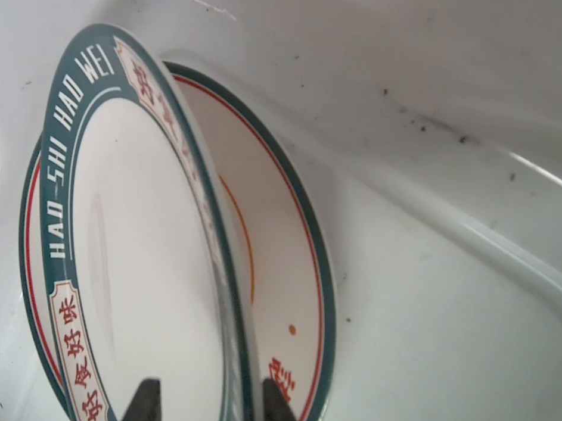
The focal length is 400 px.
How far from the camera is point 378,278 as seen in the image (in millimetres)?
145

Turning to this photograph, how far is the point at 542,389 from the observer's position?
0.435 feet

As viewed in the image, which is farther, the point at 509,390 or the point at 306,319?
the point at 306,319

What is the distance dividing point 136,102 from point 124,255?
0.069 metres

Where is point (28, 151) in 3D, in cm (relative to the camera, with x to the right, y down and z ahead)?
(-13.5, -2.9, 19.3)

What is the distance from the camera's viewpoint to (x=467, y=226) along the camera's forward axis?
0.133 metres

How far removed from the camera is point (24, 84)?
172 millimetres

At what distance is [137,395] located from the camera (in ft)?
0.281

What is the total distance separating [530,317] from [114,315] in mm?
152

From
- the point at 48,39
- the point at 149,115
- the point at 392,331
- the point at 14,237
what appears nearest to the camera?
the point at 149,115

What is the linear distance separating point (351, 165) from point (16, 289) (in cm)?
22.1

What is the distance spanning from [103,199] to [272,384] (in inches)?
4.19

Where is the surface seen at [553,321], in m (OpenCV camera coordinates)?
(0.072, 0.027, 0.129)

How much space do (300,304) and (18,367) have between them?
0.698 ft

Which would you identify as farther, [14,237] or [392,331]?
[14,237]

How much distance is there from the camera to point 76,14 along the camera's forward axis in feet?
0.548

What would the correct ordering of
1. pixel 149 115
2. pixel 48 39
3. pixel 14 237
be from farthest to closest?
pixel 14 237
pixel 48 39
pixel 149 115

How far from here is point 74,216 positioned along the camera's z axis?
6.87 inches

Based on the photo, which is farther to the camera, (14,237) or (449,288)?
(14,237)

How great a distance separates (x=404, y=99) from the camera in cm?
13.5

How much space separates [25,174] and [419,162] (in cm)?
19.5

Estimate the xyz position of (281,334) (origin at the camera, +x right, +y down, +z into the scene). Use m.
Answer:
(-0.001, 0.044, 0.163)

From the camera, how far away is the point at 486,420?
14.0 cm
